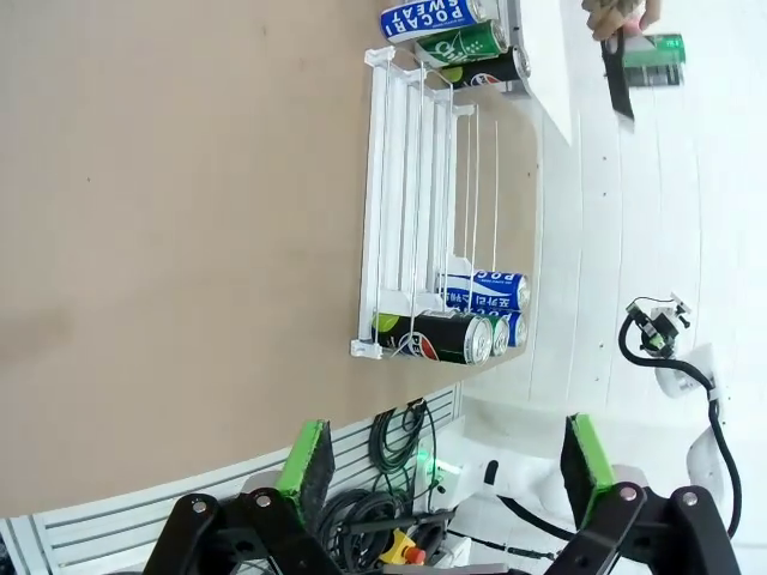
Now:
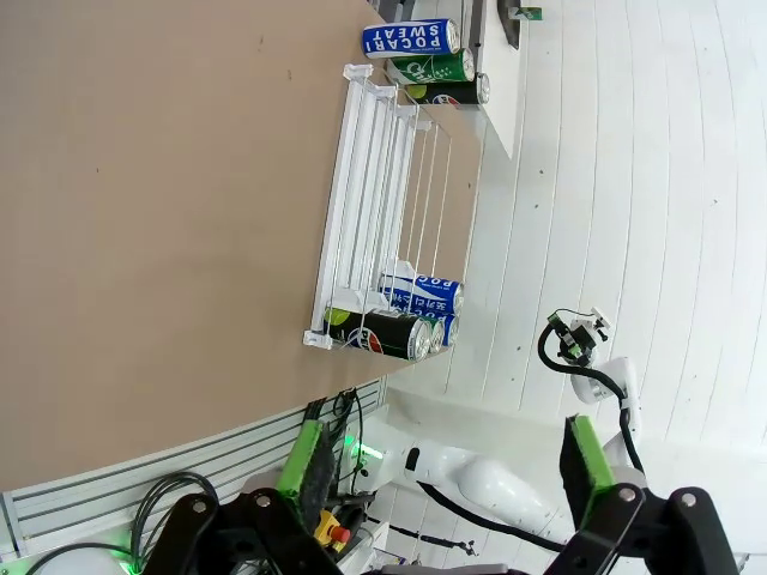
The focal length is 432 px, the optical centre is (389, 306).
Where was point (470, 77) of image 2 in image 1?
[504, 48]
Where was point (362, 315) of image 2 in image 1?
[411, 318]
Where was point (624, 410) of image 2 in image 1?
[713, 401]
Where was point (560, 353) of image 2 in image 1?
[642, 346]
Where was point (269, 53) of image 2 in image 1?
[272, 44]
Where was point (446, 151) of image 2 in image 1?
[497, 139]
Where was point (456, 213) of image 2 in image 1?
[517, 205]
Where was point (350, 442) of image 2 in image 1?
[424, 458]
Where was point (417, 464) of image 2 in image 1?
[496, 477]
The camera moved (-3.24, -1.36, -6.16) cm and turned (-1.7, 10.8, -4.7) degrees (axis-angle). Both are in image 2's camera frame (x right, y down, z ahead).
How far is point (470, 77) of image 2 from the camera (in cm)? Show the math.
Same point in image 1: (504, 48)
Lens distortion: too large to triangulate
Depth ≈ 58.5 cm
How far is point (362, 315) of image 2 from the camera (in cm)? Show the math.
Same point in image 1: (411, 318)
Lens distortion: small
With the camera's turn undone = (411, 318) rotated by (1.7, -10.8, 4.7) degrees = (329, 304)
Parallax in x = 329 − 362 = -33 px
Pixels from centre = 329 − 389 = -60 px
Depth = (focal length × move right − pixels from centre × move ahead) / parallax = (432 × (-3.24) − (-60) × (-6.16)) / (-33) = (-1399.68 − 369.6) / (-33) = -1769.28 / (-33) = 53.6 cm
